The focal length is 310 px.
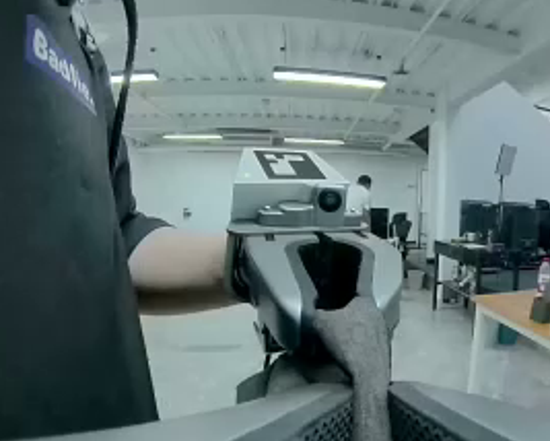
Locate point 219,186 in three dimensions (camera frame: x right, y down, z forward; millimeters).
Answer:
(-1015, -612, 5877)

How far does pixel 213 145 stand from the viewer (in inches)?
227.83

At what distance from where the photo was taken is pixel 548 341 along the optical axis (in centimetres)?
81.8

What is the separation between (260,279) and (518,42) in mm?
3517

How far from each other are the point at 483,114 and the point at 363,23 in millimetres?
2551

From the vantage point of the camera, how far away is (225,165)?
229.09 inches

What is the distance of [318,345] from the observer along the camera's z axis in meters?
0.116

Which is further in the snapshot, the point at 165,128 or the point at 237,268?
the point at 165,128

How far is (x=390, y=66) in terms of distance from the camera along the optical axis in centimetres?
348.0

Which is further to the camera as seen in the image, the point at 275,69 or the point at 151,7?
the point at 275,69

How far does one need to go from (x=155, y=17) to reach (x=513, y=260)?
13.171ft

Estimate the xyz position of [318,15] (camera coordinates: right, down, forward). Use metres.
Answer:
(0.260, -1.720, 2.379)

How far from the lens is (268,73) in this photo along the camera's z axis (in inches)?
163.62

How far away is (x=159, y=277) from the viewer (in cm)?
32.2

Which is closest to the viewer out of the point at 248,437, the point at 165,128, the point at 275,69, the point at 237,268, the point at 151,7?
the point at 248,437

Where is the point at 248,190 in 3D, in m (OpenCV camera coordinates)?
(-0.019, -0.021, 0.224)

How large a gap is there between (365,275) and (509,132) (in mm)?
4941

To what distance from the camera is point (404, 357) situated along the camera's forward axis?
2.196 metres

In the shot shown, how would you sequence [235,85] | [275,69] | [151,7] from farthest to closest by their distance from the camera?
[235,85]
[275,69]
[151,7]

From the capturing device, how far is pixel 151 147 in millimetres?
5919

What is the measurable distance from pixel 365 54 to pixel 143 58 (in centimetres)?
275.1

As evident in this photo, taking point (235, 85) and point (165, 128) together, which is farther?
point (165, 128)

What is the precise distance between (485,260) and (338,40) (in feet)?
9.113
